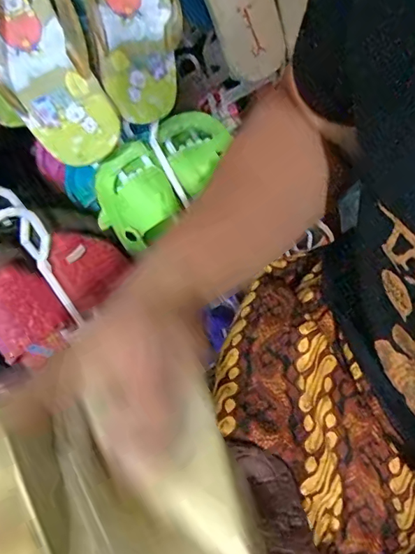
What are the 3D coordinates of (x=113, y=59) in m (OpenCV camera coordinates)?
(-0.069, -0.165, 0.394)

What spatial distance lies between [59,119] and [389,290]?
27.0 centimetres

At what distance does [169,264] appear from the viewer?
0.282 meters

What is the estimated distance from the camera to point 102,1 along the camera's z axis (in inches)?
14.77

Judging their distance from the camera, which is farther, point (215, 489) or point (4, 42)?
point (4, 42)

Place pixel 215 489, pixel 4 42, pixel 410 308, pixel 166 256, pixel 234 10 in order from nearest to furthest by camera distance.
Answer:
pixel 215 489 < pixel 410 308 < pixel 166 256 < pixel 4 42 < pixel 234 10

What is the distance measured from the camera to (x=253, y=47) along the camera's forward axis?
19.27 inches

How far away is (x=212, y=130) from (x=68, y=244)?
0.177 meters

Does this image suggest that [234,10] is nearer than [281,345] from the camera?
No

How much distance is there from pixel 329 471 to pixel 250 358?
0.106 metres

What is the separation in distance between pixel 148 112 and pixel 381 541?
0.385 meters

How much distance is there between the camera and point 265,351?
0.389 metres

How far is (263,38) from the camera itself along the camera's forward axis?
1.601ft

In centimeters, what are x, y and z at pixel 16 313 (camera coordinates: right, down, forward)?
(-16.5, 3.4, 45.7)

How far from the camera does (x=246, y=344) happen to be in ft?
1.321

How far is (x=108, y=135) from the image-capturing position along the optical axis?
0.396 meters

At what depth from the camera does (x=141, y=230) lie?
1.654ft

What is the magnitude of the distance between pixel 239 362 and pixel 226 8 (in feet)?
1.046

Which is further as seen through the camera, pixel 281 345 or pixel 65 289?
pixel 65 289

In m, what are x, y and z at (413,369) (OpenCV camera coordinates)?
(0.126, 0.057, 0.281)

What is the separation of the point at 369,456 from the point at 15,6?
389 mm

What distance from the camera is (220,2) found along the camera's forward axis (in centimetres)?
44.5

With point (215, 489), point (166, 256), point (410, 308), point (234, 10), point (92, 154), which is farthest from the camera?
point (234, 10)
